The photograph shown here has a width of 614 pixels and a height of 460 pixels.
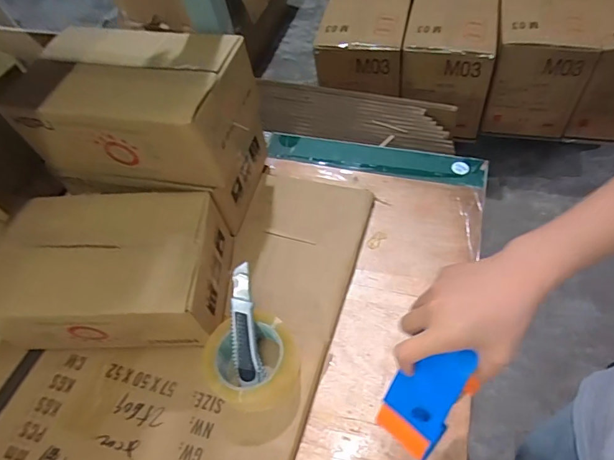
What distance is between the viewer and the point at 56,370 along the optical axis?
59.6 cm

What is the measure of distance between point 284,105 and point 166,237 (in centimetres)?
59.0

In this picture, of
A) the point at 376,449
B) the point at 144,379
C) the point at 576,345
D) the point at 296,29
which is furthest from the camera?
the point at 296,29

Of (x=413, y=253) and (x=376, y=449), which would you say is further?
(x=413, y=253)

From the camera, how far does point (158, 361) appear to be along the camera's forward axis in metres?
0.580

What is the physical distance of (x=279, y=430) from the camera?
50.8 cm

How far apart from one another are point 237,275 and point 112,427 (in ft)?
0.774

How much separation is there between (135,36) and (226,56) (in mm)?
159

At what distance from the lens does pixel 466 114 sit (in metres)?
1.413

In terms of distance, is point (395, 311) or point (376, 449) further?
point (395, 311)

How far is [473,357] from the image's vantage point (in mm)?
341

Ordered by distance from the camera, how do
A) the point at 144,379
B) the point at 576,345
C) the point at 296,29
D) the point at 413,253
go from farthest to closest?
the point at 296,29 → the point at 576,345 → the point at 413,253 → the point at 144,379

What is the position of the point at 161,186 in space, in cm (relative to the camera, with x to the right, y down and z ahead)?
(-20.3, -6.1, 62.5)

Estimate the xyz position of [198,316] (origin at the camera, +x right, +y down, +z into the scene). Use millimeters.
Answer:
(-125, 101, 515)

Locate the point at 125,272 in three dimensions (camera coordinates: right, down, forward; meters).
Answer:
(-0.214, 0.051, 0.535)

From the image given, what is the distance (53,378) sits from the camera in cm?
59.0

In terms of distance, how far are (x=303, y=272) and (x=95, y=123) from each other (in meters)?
0.325

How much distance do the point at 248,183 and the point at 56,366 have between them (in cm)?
35.8

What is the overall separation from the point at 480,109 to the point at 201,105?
3.815ft

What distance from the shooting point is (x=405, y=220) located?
671 millimetres

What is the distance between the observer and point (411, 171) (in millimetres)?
730

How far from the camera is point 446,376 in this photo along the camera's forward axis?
35.7 centimetres
